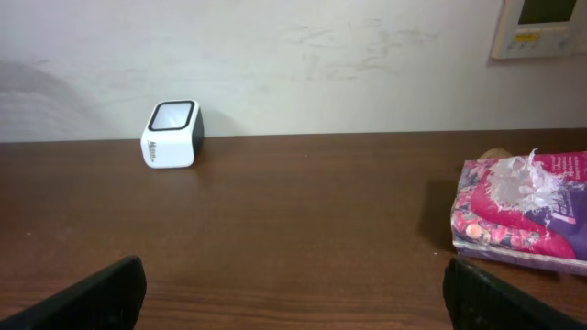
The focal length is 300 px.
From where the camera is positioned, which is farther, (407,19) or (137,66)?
(137,66)

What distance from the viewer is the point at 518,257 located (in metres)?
0.273

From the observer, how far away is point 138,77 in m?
0.605

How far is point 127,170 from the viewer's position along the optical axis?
1.765 ft

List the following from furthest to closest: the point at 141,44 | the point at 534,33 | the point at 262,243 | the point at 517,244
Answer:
the point at 141,44, the point at 534,33, the point at 262,243, the point at 517,244

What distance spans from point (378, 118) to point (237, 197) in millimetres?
342

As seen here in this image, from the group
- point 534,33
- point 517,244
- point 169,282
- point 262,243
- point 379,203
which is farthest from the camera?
point 534,33

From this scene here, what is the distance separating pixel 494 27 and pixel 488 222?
1.317ft

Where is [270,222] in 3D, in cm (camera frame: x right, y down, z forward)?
(-2.7, 7.6, 38.9)

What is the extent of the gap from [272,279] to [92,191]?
358 millimetres

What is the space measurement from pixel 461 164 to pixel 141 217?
50.2 cm

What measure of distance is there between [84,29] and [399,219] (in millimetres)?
655

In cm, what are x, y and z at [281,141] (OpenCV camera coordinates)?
(-2.0, -4.5, 60.8)

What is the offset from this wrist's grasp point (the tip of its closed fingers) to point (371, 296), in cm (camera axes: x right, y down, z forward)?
(7.8, 9.2, 18.9)

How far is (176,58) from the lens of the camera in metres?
0.582

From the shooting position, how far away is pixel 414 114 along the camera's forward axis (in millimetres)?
603

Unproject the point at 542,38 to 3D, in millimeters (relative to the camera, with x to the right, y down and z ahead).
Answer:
(426, -212, 499)

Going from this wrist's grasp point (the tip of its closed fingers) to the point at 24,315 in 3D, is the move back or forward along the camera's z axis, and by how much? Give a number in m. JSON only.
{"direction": "back", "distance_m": 0.035}

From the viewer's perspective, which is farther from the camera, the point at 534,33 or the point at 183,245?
the point at 534,33

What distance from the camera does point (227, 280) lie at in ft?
1.014

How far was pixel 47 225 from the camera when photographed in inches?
16.01

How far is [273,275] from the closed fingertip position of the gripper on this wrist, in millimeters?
233

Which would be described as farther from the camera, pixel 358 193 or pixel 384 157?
pixel 384 157

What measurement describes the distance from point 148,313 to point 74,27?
0.567 metres

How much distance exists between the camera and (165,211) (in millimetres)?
422

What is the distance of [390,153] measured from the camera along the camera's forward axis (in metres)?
0.537

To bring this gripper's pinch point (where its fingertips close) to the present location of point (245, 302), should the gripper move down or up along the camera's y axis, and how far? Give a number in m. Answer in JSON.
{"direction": "down", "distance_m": 0.099}
